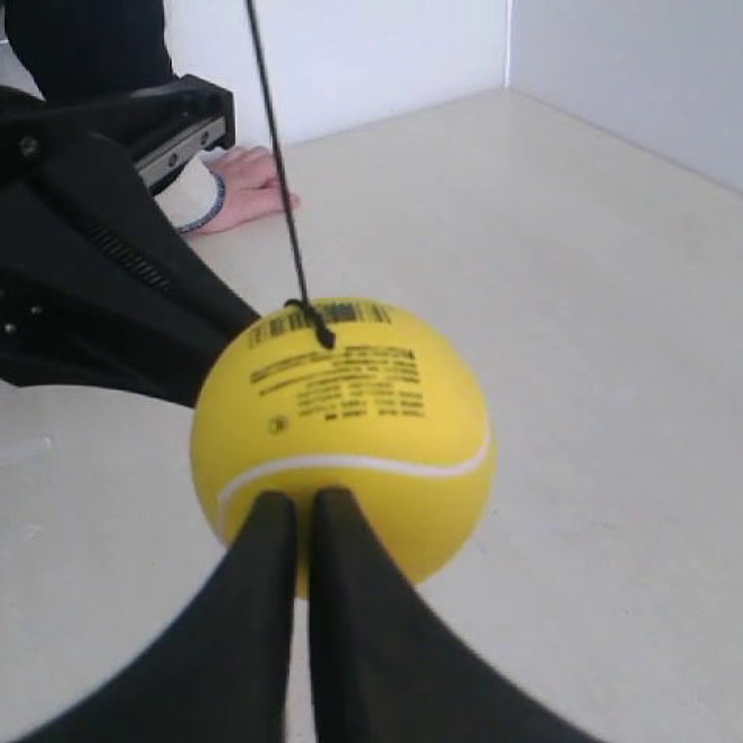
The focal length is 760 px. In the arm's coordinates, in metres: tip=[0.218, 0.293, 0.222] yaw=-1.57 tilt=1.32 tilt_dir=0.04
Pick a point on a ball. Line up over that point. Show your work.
Ball: at (342, 420)
Spot straight below the gripper: (305, 540)
Gap right in the picture ≈ 0.008 m
Gap up in the picture ≈ 0.007 m
Picture right, in the arm's axes = (cos(yaw), sin(yaw)) = (cos(-1.57), sin(-1.57)) = (0.001, -1.000)
Picture up, in the arm's axes = (-sin(yaw), cos(yaw)) = (1.000, 0.001)
Move = gap right × picture right + gap up × picture up = 0.008 × (0.001, -1.000) + 0.007 × (1.000, 0.001) = (0.007, -0.008) m
Target = tip + move = (0.218, 0.293) + (0.007, -0.008) = (0.225, 0.285) m
Length of the move = √(0.007² + (-0.008)²) = 0.011 m
Lined up before moving (within 0.02 m)? 0.011 < 0.02, so yes
